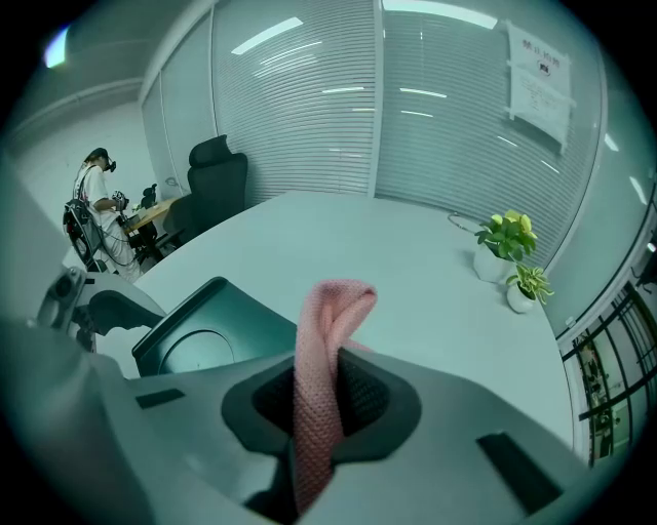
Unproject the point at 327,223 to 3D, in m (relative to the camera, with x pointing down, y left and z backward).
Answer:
(-0.125, -0.001, -0.438)

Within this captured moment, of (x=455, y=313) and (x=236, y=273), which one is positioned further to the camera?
(x=236, y=273)

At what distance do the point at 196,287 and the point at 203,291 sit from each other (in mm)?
156

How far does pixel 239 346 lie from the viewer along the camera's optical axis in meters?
0.11

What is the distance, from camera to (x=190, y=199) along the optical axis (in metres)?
0.81

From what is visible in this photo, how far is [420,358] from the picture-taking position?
0.514 feet

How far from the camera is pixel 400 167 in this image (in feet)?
1.81

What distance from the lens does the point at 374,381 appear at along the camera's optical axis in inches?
2.44

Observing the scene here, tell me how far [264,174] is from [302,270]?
82.9cm

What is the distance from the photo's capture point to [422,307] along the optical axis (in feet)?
0.70

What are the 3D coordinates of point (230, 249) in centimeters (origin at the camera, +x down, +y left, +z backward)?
(-4.0, 23.9, -34.3)

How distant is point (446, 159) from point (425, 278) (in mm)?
562

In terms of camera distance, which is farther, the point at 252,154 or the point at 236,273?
the point at 252,154

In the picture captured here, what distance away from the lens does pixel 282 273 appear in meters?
0.28

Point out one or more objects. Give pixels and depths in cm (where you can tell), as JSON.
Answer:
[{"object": "black office chair", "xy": [216, 174], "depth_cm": 75.4}, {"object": "person", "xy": [98, 194]}, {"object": "pink knitted cloth", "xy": [325, 348]}]

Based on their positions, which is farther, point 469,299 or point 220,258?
point 220,258

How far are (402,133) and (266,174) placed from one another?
740mm

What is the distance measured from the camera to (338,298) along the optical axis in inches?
3.96
